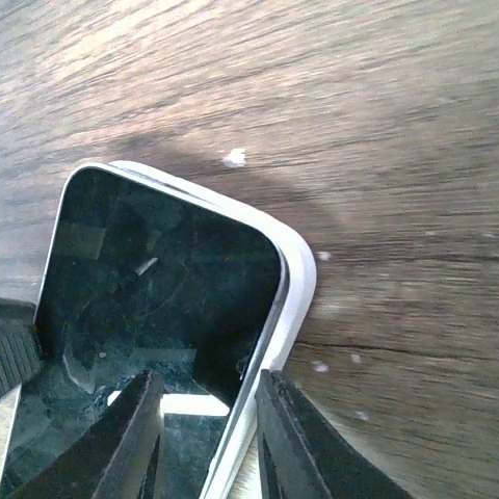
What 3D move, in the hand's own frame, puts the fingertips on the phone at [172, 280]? Left: 10 millimetres, up: 21 millimetres, forward: 19 millimetres.
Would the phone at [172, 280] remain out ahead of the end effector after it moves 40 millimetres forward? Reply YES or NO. NO.
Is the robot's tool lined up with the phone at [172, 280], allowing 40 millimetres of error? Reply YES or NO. YES.
